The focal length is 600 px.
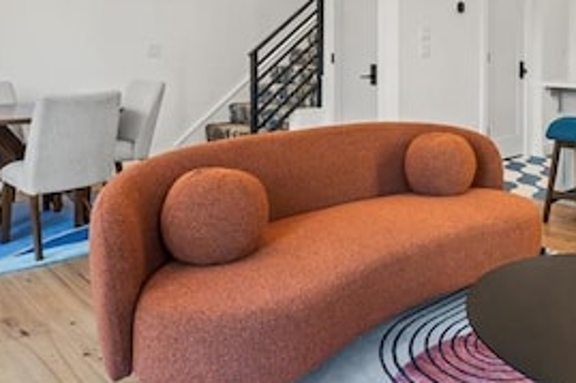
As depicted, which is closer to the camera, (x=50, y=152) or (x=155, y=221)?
(x=155, y=221)

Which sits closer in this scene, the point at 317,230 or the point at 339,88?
the point at 317,230

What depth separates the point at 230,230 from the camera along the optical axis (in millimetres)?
2188

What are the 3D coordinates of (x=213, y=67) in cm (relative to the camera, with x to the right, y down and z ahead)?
(-80, -140, 673)

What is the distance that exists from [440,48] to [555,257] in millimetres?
3681

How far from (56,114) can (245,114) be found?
127 inches

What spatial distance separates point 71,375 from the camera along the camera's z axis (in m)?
2.62

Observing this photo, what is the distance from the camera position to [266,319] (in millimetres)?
1937

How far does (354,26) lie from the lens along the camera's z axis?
5.56 metres

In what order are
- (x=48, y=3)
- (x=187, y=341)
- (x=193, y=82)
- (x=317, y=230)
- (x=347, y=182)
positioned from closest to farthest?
1. (x=187, y=341)
2. (x=317, y=230)
3. (x=347, y=182)
4. (x=48, y=3)
5. (x=193, y=82)

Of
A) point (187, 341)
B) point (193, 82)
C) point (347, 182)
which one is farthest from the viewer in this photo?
point (193, 82)

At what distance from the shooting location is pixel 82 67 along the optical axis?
585cm

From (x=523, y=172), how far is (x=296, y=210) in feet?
12.1

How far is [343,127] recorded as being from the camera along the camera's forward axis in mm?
3027

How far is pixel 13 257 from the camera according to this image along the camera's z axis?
3.96 metres

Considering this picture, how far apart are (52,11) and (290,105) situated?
237 cm

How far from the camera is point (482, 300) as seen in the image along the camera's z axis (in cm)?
179

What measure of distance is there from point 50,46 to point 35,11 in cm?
32

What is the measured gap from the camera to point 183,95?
658 cm

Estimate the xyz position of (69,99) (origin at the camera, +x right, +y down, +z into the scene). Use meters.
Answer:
(-1.25, -0.57, 3.73)

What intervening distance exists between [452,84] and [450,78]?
0.23ft

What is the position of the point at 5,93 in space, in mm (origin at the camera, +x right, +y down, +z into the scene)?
(-2232, -836, 5188)

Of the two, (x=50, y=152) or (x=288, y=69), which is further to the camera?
(x=288, y=69)
